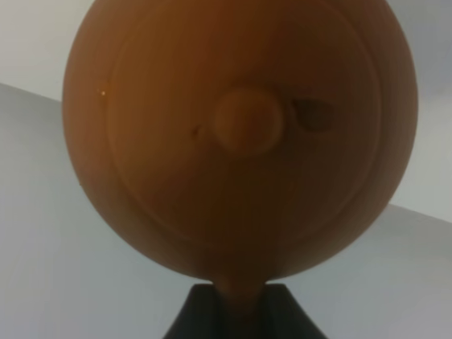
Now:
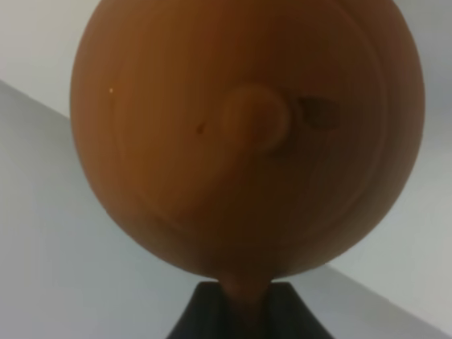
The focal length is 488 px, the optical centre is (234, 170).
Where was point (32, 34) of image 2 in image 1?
[64, 47]
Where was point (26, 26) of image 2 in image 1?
[57, 41]
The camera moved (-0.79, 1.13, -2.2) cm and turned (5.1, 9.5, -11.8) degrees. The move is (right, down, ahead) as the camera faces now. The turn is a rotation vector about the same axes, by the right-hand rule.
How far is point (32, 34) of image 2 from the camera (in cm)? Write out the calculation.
Same point in image 1: (64, 47)
Lens distortion: small
Without the rotation = (64, 47) rotated by (-5.1, -9.5, 11.8) degrees = (-1, 43)
Parallax in x = -1 - 32 = -33 px
Pixels from centre = -1 - 234 = -235 px
Depth = (focal length × move right - pixels from centre × move ahead) / parallax = (488 × (-0.79) - (-235) × (-2.2)) / (-33) = (-385.52 - 517) / (-33) = -902.52 / (-33) = 27.3 cm
